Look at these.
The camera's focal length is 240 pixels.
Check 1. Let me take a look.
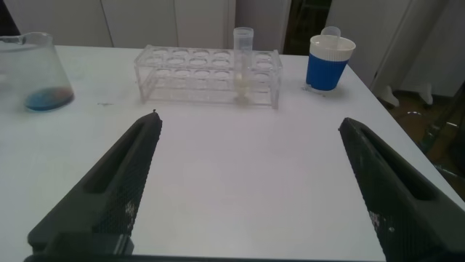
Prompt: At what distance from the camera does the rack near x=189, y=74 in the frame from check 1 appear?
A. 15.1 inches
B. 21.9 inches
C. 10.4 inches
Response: A.

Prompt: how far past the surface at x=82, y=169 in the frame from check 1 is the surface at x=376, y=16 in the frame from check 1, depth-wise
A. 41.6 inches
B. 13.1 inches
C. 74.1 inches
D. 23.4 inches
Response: A.

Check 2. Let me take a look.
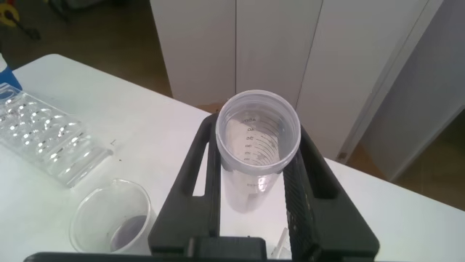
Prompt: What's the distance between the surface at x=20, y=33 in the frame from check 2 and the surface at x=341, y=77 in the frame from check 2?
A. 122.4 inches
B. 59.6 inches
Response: A.

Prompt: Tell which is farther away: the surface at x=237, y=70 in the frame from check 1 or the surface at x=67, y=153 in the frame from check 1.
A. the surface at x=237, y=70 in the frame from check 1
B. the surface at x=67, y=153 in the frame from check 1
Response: A.

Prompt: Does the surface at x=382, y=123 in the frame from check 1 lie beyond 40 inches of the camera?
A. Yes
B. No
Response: B.

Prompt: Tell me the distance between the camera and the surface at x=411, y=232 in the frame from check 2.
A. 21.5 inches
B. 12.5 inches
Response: B.

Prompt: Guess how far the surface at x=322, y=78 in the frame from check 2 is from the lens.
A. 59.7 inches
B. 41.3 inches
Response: B.

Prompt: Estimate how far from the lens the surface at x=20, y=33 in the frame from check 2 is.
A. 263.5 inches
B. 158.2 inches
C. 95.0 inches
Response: C.

